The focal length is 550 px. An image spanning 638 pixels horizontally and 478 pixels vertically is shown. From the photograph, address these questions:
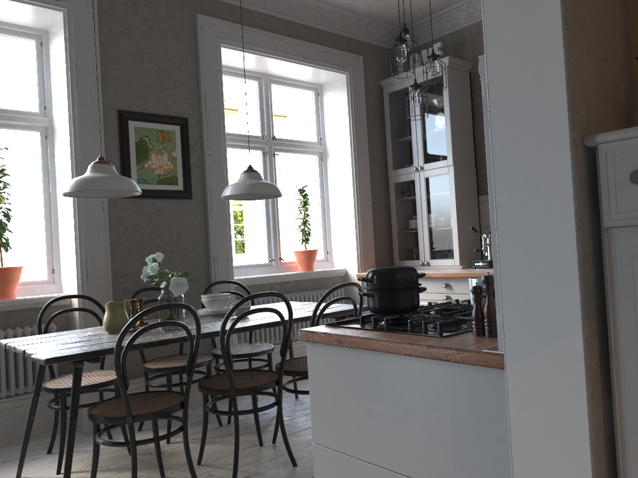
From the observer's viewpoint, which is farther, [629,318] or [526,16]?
[526,16]

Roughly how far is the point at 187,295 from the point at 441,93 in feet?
9.34

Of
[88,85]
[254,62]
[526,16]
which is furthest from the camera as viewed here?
[254,62]

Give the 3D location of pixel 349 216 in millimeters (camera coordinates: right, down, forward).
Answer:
(62, -220, 5335)

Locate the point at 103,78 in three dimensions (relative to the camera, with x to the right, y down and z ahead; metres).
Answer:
(-1.64, -1.10, 3.78)

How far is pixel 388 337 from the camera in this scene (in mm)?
1505

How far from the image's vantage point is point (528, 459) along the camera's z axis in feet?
3.69

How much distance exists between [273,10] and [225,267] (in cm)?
227

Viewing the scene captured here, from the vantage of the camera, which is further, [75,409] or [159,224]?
[159,224]

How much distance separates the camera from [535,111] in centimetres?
109

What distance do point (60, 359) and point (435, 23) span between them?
4.62 m

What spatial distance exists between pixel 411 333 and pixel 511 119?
0.67 meters

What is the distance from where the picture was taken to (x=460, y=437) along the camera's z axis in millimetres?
1312

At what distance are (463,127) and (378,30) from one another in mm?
1397

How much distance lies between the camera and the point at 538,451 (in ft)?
3.63

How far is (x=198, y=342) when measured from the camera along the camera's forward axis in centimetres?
253

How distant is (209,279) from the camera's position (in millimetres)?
4234

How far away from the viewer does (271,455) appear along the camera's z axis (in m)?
3.00

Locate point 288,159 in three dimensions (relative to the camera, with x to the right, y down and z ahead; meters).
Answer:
(-0.95, -1.40, 9.72)

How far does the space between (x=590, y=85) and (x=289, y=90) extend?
9.14 m

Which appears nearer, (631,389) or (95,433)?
(631,389)

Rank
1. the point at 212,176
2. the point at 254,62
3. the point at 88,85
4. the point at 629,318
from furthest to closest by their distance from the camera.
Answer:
1. the point at 254,62
2. the point at 212,176
3. the point at 88,85
4. the point at 629,318

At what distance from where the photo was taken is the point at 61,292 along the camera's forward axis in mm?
3864
